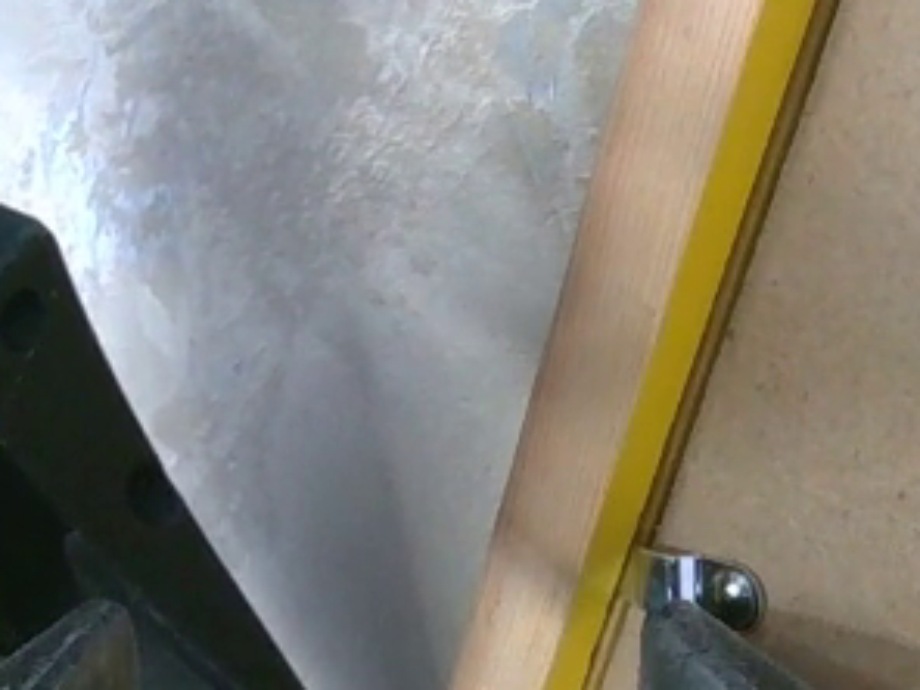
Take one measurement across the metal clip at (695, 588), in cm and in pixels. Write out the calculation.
Real size ≈ 1.5 cm
Endpoints: (635, 576), (763, 602)
Size in pixels = √((763 − 635)² + (602 − 576)²) = 131 px
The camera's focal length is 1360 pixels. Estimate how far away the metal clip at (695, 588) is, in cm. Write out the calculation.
Depth = focal length × real size / size in pixels = 1360 × 1.5 / 131 = 15.6 cm
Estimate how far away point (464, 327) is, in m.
0.189
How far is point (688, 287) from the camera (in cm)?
13.8
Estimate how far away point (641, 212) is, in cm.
14.2
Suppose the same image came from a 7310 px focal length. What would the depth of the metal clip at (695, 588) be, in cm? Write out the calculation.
Depth = focal length × real size / size in pixels = 7310 × 1.5 / 131 = 83.7 cm
